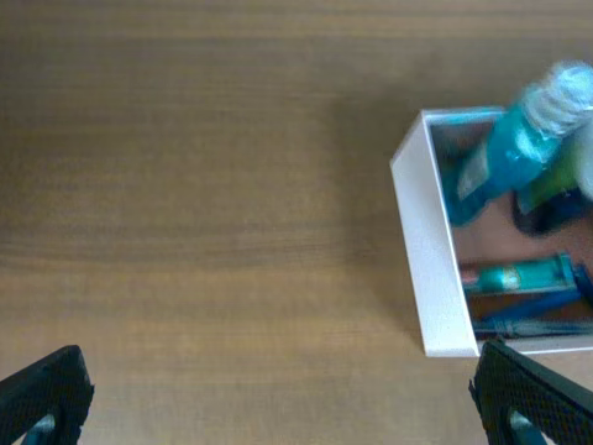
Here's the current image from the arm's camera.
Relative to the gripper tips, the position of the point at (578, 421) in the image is lower.
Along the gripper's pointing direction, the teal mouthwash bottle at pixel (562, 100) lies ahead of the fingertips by 181 mm.
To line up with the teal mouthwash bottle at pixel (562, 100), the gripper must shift right.
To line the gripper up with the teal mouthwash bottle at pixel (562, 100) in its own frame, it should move 170 mm right and 33 mm up.
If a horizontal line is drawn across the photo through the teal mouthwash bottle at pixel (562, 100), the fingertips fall below it.
